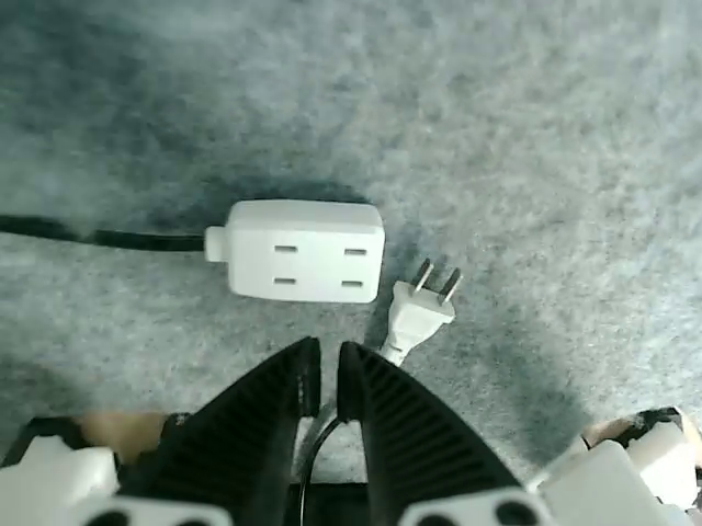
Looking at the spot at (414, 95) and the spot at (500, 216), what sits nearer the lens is the spot at (414, 95).
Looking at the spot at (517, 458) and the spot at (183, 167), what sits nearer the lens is the spot at (183, 167).
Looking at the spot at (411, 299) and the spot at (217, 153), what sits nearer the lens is the spot at (217, 153).
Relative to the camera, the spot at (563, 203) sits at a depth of 17.6 centimetres.
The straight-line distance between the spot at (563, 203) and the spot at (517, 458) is 13.6 centimetres.
